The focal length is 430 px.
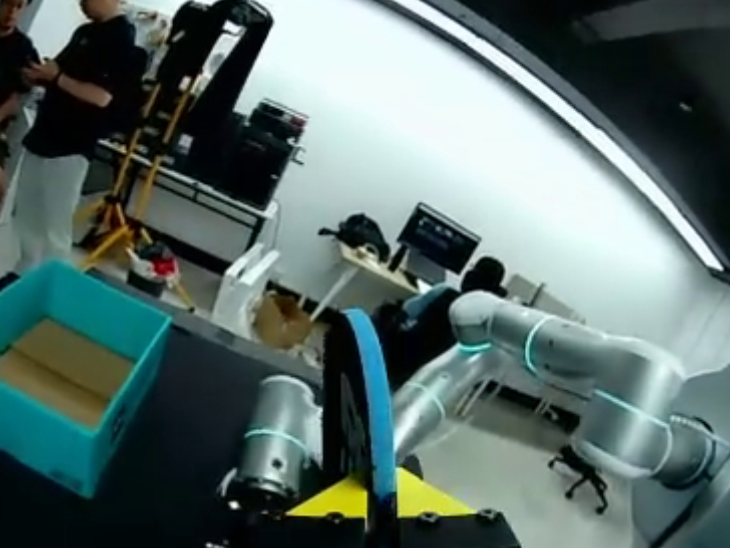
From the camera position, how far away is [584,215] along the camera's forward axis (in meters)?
3.383

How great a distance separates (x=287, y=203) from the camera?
314.8 cm

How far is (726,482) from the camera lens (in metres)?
0.390

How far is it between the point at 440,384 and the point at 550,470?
2912 mm

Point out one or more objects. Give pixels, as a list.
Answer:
- insole [368,398]

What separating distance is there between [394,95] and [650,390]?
2926 millimetres

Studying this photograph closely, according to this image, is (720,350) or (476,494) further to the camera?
(720,350)

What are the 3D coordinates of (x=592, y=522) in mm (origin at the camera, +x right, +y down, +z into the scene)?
(1688, 1822, 2415)

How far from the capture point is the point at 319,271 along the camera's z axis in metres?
3.357

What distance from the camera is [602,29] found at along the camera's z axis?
2159 mm

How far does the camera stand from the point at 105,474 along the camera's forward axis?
1.649 feet

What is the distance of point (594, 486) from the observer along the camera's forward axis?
2.782 metres

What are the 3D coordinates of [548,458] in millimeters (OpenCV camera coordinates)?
(1563, 1556, 3124)

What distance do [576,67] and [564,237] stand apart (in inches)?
58.89

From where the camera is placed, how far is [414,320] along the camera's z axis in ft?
8.623

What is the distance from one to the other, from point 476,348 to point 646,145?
323.6cm

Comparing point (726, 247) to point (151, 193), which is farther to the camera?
point (726, 247)

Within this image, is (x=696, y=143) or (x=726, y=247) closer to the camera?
(x=696, y=143)
